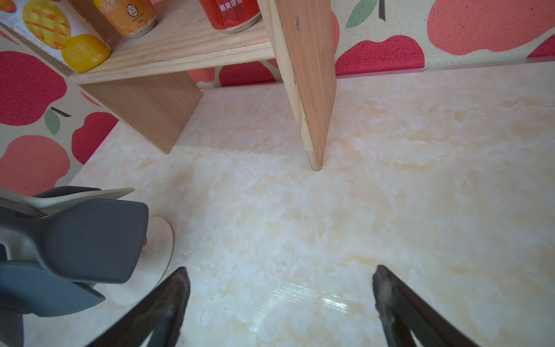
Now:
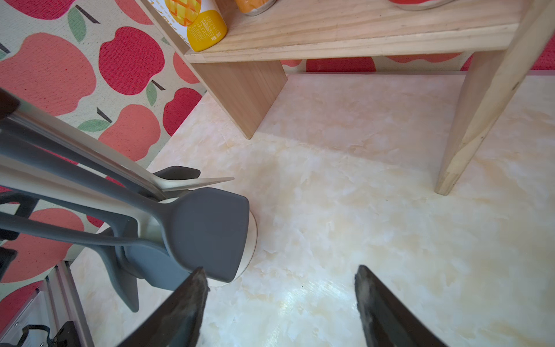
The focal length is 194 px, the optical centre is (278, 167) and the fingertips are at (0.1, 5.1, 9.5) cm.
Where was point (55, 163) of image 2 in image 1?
out of view
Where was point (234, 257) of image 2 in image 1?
[128, 259]
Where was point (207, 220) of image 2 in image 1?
[92, 228]
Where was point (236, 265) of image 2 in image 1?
[130, 265]
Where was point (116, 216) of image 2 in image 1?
out of view
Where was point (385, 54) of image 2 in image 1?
[218, 65]
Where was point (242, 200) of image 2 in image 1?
[140, 206]
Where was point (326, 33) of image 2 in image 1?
[178, 51]
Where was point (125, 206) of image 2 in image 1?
out of view
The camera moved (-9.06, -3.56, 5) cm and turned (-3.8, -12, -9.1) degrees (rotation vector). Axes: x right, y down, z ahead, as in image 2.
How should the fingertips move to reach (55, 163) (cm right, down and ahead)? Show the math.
Same point in image 1: out of view, so can't triangulate
Estimated depth ≈ 14.7 cm
Right of the camera = (x - centre x) * depth / focal length = (55 - 278) * 14.7 / 194 = -16.9 cm
Down from the camera = (y - centre y) * depth / focal length = (163 - 167) * 14.7 / 194 = -0.3 cm
Offset = (right, down, depth) - fingertips = (-16.9, -0.3, 14.7) - (0.1, 5.1, 9.5) = (-17.0, -5.4, 5.2) cm
Would closing now pinch that exact spot? no
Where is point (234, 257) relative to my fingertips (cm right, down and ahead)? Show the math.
Same point in image 1: (128, 259)
Lens distortion: small
With the camera's turn undone = (128, 259) rotated by (3.8, 12, 9.1) degrees = (178, 215)
Disparity in x = 178 - 234 = -56 px
Pixels from centre = 178 - 278 = -100 px
Depth = (focal length * move right - pixels from centre * move ahead) / disparity = (194 * (-9.06) - (-100) * 5) / (-56) = (-1757.64 - (-500)) / (-56) = -1257.64 / (-56) = 22.5 cm
Right of the camera ≈ -5.1 cm
Down from the camera ≈ 9.7 cm
Offset = (right, down, depth) - fingertips = (-5.1, 9.7, 22.5) - (0.1, 5.1, 9.5) = (-5.2, 4.6, 13.0) cm
Would closing now pinch that exact spot? no
